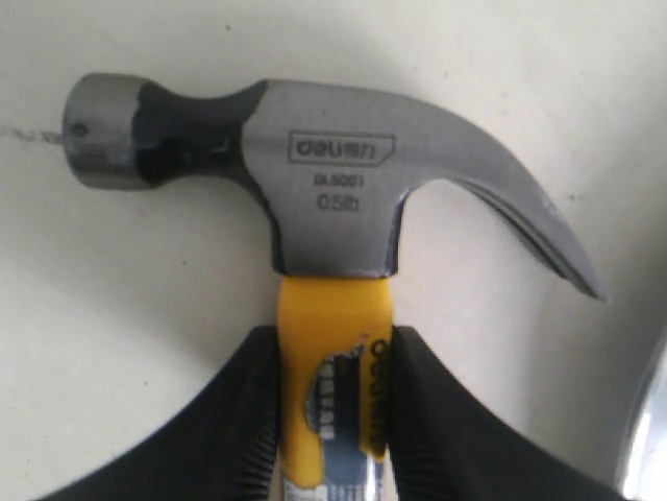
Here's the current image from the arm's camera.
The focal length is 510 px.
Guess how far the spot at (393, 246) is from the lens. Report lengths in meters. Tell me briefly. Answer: The spot at (393, 246) appears at a camera distance of 0.096 m.
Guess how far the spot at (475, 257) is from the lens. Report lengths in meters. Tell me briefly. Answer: The spot at (475, 257) appears at a camera distance of 0.119 m.
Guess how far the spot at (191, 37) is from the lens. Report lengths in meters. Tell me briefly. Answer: The spot at (191, 37) appears at a camera distance of 0.110 m.
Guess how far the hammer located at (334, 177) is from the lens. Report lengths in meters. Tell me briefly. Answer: The hammer located at (334, 177) appears at a camera distance of 0.091 m.
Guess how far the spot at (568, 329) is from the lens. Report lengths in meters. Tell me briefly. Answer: The spot at (568, 329) appears at a camera distance of 0.123 m.
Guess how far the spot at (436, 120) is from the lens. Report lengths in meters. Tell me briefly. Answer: The spot at (436, 120) appears at a camera distance of 0.093 m.
